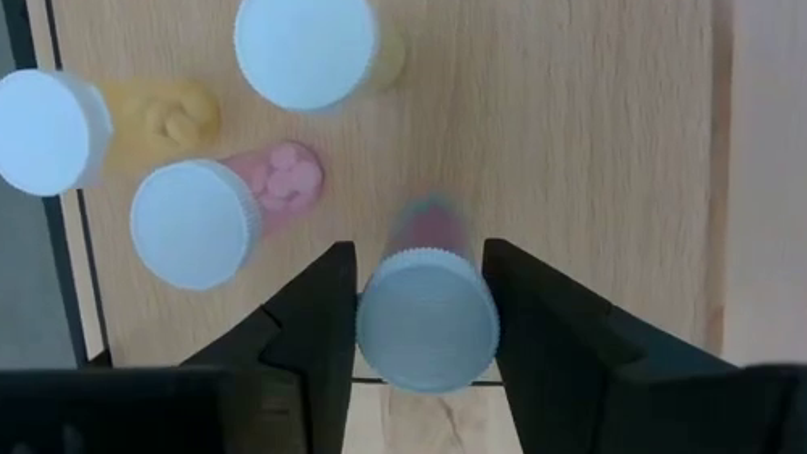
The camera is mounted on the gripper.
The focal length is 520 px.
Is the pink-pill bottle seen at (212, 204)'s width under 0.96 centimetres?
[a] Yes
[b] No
[b] No

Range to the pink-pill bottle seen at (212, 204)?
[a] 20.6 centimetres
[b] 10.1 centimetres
[b] 10.1 centimetres

